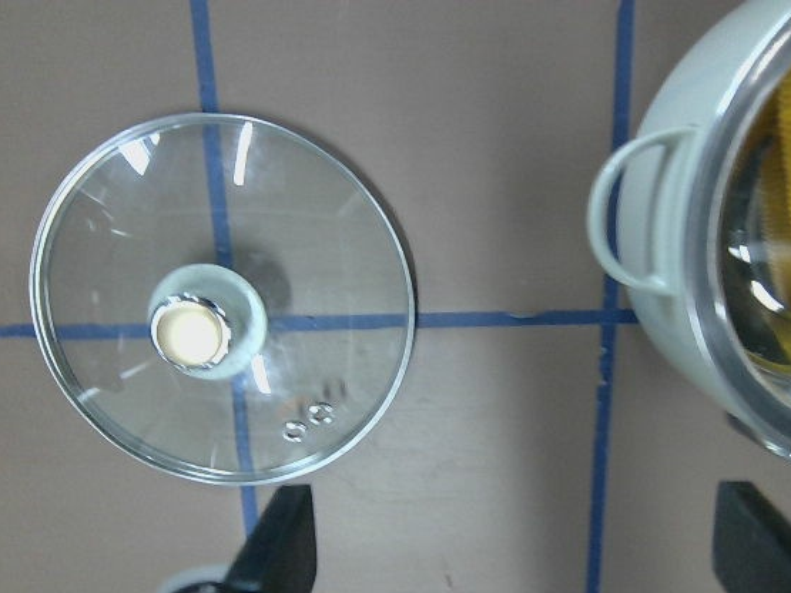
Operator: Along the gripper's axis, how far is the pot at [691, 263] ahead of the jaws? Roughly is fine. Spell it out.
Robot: thirteen centimetres
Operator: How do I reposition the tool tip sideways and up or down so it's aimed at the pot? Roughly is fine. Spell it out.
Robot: right by eight centimetres, up by five centimetres
